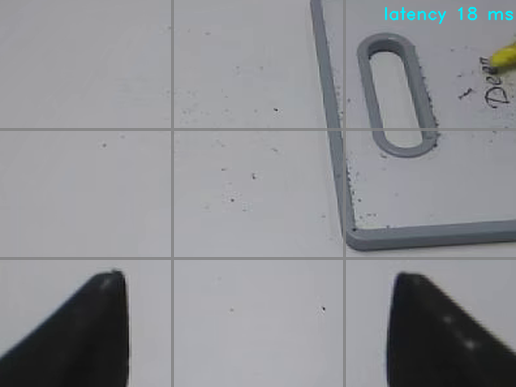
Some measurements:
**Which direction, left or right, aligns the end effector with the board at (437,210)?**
right

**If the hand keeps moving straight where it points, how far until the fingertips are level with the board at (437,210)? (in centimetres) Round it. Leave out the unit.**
23

